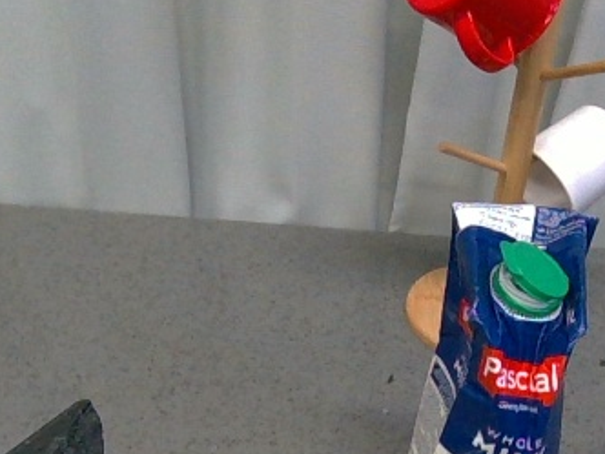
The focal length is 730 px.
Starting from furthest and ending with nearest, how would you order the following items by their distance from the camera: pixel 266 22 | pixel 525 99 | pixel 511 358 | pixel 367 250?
pixel 367 250
pixel 266 22
pixel 525 99
pixel 511 358

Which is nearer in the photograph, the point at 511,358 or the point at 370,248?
the point at 511,358

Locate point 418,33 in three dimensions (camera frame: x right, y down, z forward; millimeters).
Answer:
(100, -164, 638)

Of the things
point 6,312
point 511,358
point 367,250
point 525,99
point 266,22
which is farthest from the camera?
point 367,250

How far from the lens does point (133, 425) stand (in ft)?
1.56

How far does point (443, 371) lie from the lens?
349 mm

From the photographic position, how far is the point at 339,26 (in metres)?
0.63

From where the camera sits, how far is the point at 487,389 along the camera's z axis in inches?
11.59

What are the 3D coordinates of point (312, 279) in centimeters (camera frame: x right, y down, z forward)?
(0.9, 4.7, 64.1)

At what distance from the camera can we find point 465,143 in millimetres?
659

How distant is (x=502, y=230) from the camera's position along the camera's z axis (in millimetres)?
315

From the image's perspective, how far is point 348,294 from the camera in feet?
2.04

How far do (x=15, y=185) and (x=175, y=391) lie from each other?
341mm

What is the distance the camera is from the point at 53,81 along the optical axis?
0.69 meters

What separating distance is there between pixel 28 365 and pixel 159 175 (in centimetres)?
24.8

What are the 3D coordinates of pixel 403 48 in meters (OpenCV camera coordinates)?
(0.088, -0.154, 0.646)

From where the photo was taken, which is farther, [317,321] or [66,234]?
[66,234]

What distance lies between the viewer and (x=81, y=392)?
0.51m

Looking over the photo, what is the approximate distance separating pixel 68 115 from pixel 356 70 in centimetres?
27.2

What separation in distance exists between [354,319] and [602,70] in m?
0.27

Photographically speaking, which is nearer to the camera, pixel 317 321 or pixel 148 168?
pixel 317 321

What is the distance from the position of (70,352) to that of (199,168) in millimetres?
242
